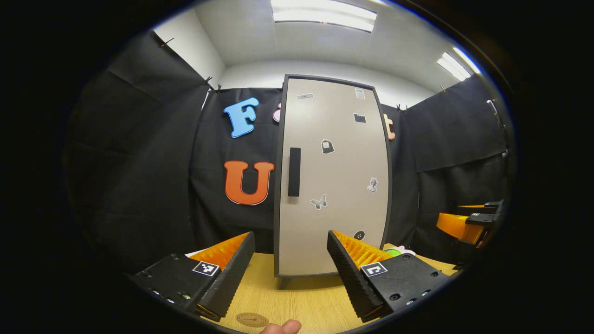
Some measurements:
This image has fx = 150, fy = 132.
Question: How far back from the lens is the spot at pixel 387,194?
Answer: 41.7 centimetres.

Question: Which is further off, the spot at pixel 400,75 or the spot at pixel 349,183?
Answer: The spot at pixel 400,75.

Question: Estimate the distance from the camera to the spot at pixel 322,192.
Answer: 40.7 centimetres.

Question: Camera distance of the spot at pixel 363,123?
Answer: 45.2 centimetres.

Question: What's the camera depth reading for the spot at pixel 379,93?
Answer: 119.1 centimetres.

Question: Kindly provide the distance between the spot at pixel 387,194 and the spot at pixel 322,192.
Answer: 22.7 centimetres.

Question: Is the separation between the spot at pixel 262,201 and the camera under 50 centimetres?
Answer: No.

